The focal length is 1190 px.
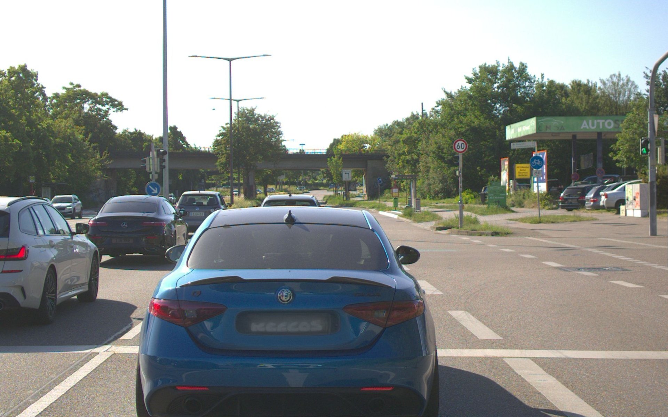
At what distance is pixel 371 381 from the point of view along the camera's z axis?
21.0 ft

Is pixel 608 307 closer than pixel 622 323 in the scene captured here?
No

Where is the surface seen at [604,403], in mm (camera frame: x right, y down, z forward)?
(1992, 1450, 8697)

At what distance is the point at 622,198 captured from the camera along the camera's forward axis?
55216 mm

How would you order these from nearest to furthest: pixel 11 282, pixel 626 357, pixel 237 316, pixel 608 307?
pixel 237 316 → pixel 626 357 → pixel 11 282 → pixel 608 307

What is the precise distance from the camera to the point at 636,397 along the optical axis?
30.0 ft

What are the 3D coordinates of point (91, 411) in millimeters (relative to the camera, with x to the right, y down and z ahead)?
(-1658, 1426, 8227)

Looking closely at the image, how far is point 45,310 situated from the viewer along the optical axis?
42.2ft

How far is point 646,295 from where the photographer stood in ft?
58.1

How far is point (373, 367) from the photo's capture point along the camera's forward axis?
6465 mm

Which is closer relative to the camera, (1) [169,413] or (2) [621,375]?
(1) [169,413]

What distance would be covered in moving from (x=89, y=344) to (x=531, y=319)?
17.8 feet

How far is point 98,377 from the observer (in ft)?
31.6

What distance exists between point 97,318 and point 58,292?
2.60 ft

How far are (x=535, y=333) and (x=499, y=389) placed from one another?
385 centimetres

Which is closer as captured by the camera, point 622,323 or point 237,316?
point 237,316

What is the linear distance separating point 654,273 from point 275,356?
1741cm

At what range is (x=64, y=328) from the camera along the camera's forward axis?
1310cm

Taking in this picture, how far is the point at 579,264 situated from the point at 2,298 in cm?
1605

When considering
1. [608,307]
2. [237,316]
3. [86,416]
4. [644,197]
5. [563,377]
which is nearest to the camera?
[237,316]

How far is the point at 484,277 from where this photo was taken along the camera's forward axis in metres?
21.4

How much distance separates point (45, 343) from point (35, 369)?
6.01 ft

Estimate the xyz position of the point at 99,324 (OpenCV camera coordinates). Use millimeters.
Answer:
(-2646, 1358, 13572)
